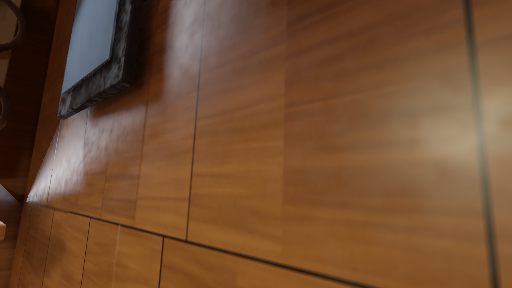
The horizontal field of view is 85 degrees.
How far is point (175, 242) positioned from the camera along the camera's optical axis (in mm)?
692

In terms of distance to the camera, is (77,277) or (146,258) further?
(77,277)

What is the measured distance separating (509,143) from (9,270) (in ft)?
9.07

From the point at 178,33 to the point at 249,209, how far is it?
0.59m

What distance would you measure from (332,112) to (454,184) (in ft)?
0.63

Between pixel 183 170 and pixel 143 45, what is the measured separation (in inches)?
22.12

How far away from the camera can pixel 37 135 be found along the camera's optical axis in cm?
211.2

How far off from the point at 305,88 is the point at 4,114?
2041 millimetres

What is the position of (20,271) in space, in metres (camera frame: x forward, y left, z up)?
(1.797, 1.502, -0.813)

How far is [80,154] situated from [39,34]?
1.57 m

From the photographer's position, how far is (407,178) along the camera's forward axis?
1.195ft

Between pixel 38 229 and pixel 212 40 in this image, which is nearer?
pixel 212 40

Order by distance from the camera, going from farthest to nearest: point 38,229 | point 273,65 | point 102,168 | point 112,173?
point 38,229, point 102,168, point 112,173, point 273,65

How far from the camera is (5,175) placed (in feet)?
6.60

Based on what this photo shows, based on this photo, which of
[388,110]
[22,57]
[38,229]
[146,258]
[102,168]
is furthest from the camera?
[22,57]

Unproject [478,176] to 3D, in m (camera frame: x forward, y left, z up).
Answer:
(0.316, -0.249, -0.036)

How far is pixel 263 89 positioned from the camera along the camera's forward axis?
567 millimetres

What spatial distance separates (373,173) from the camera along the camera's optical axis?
395mm

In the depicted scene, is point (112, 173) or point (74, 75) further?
point (74, 75)

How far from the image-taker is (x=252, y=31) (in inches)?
24.33

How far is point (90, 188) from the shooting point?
1160mm

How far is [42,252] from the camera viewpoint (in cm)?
151.0

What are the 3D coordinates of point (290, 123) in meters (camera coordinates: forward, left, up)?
(0.508, -0.062, 0.037)
